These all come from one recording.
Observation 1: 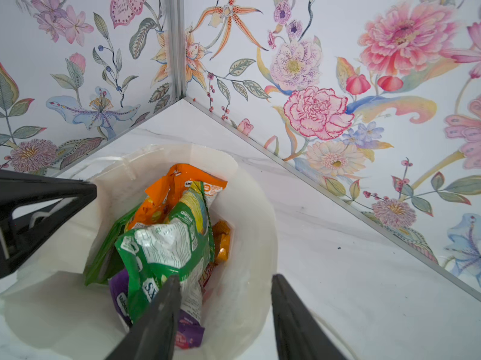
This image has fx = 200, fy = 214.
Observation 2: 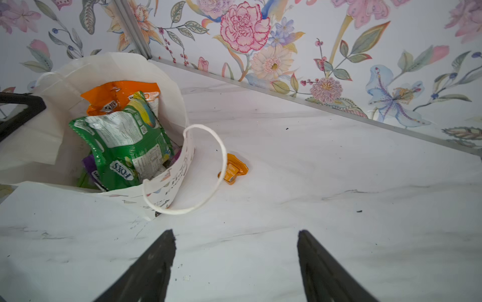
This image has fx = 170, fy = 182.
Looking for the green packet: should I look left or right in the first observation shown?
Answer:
left
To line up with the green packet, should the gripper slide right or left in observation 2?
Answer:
left
